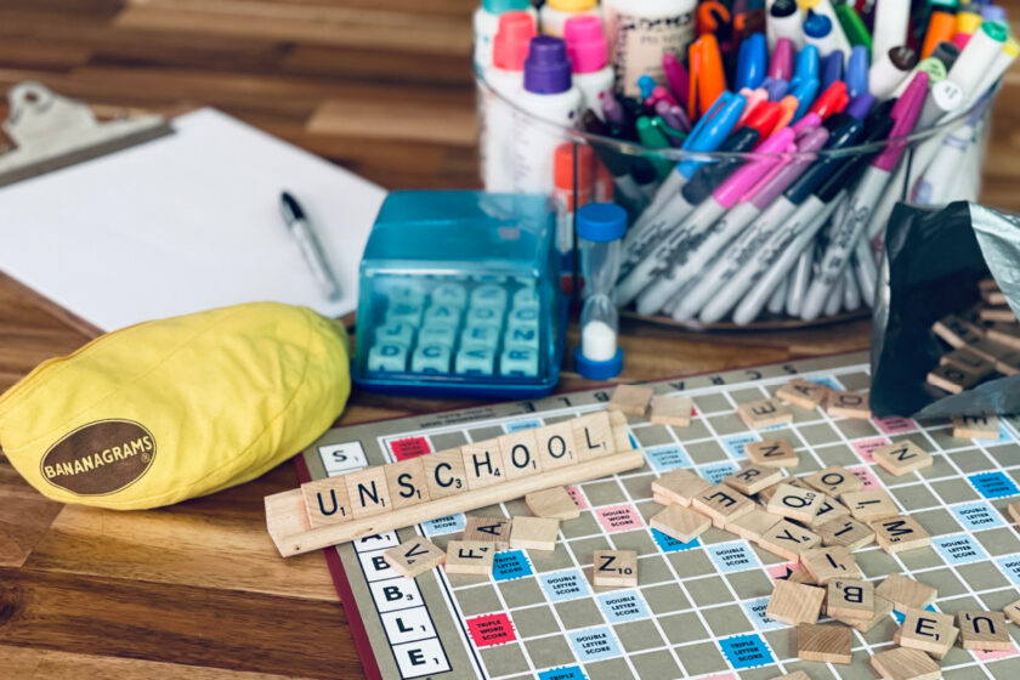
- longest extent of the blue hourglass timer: 9 cm
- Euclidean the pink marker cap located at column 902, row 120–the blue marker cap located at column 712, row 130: 9 cm
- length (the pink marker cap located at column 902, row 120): 5 cm
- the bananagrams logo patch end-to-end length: 5 cm
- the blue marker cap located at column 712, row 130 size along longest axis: 5 cm
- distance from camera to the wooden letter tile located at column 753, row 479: 85 cm
